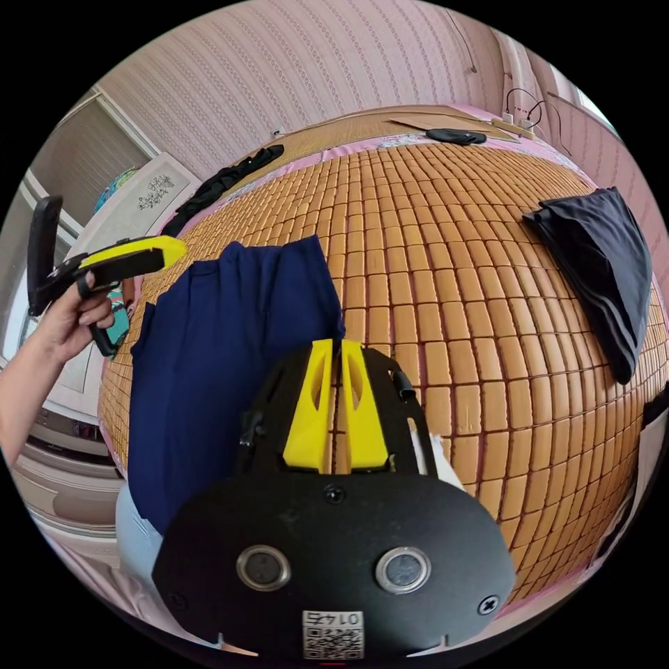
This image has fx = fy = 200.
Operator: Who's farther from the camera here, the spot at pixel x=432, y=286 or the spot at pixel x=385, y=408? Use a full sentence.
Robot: Of the spot at pixel x=432, y=286 and the spot at pixel x=385, y=408, the one sitting further away is the spot at pixel x=432, y=286.
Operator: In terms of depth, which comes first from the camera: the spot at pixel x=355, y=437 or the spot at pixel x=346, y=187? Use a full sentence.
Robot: From the camera's viewpoint, the closer of the spot at pixel x=355, y=437 and the spot at pixel x=346, y=187 is the spot at pixel x=355, y=437.
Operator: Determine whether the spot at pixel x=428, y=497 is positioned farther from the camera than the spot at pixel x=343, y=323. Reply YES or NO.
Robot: NO
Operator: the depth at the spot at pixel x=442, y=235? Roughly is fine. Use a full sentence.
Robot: The spot at pixel x=442, y=235 appears at a camera distance of 17 centimeters.
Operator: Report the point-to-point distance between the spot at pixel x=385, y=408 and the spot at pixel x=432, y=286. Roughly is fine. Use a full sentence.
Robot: The real-world distance between the spot at pixel x=385, y=408 and the spot at pixel x=432, y=286 is approximately 13 centimeters.
